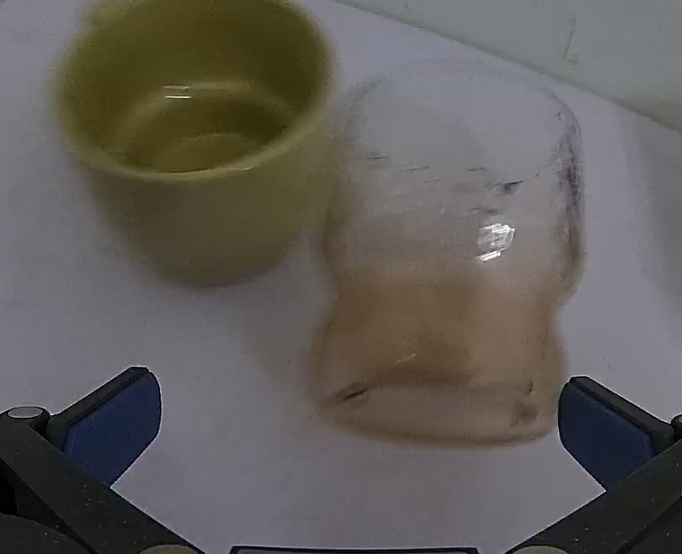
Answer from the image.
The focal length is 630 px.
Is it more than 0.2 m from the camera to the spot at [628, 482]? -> no
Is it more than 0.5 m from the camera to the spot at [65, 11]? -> no
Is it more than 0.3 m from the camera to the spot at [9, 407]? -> no
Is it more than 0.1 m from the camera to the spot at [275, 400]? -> yes
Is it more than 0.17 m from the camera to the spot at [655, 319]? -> yes
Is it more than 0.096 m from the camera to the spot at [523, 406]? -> yes
